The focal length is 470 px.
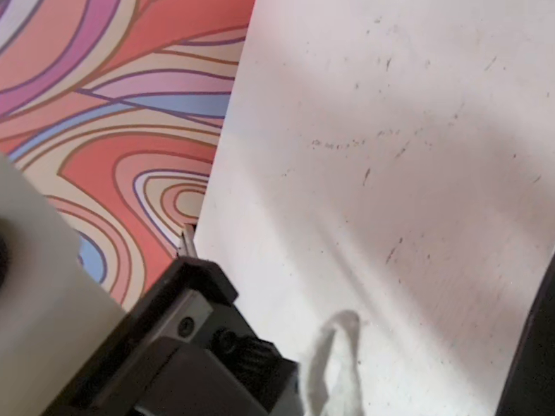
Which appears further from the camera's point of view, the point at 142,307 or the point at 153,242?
the point at 153,242

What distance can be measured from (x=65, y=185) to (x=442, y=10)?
520 mm

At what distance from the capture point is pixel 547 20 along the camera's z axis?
0.586ft

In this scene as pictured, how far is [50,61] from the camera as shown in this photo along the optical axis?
60.2 centimetres

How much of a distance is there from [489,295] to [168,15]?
517 millimetres

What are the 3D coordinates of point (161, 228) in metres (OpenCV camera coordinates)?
(-0.142, 0.031, 0.699)

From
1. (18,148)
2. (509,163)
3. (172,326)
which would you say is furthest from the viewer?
(18,148)

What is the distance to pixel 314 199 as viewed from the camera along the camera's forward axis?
0.354 meters

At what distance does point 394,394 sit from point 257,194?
26.8 centimetres

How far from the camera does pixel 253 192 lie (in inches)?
18.86

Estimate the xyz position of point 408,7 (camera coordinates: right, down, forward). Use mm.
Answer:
(76, -107, 279)

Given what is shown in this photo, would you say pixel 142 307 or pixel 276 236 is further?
pixel 276 236

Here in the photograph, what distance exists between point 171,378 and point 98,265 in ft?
1.977

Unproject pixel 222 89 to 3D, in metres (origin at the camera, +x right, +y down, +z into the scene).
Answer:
(-0.057, -0.129, 0.645)

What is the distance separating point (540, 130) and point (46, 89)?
1.819 ft

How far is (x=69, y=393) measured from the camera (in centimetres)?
13.6

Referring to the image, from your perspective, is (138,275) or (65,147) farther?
(138,275)

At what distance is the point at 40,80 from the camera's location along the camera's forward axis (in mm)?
607

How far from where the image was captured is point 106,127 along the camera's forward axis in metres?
0.637

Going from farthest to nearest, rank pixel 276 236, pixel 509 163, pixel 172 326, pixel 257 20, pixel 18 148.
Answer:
1. pixel 18 148
2. pixel 257 20
3. pixel 276 236
4. pixel 509 163
5. pixel 172 326

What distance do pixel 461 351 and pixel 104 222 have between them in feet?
1.853

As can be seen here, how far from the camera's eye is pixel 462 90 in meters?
0.221

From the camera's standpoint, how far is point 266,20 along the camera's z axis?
1.718 ft
